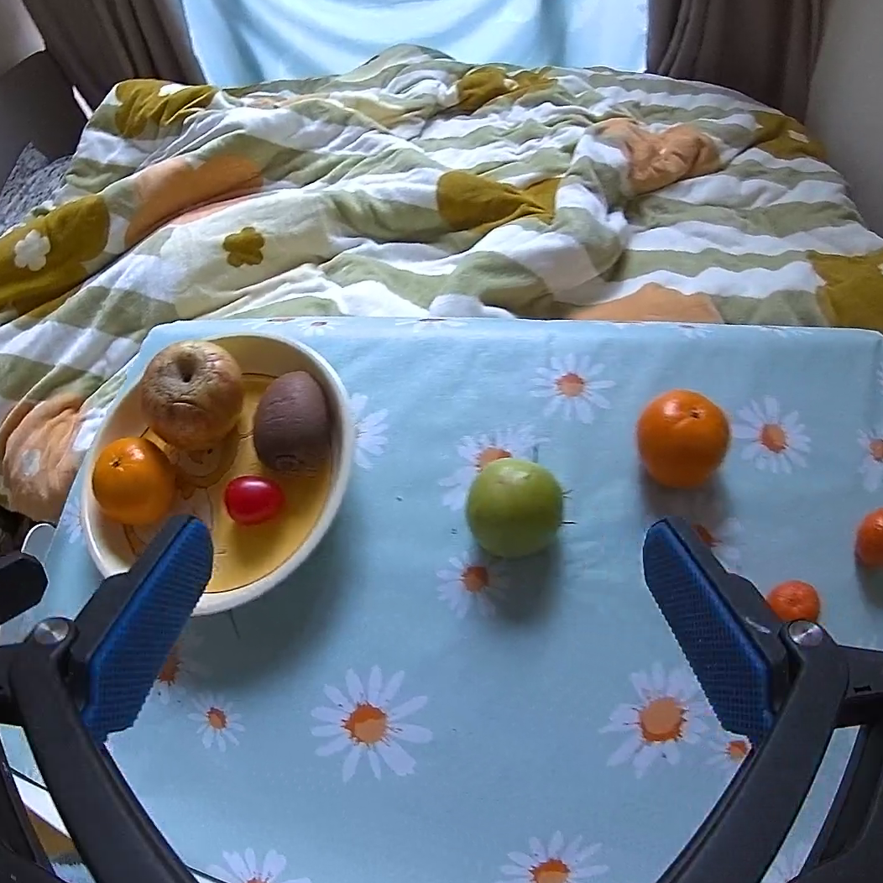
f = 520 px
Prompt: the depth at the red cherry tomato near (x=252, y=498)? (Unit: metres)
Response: Its depth is about 0.28 metres.

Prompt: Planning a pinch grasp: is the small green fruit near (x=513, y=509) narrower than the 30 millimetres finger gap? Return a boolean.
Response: false

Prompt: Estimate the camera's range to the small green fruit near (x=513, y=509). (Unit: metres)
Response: 0.24 metres from the camera.

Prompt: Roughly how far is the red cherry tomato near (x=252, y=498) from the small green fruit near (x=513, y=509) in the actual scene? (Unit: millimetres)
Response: About 147 millimetres, straight-line.

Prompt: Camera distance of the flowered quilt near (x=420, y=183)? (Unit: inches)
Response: It's roughly 28 inches from the lens.

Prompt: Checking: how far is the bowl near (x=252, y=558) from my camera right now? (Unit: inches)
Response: Approximately 11 inches.

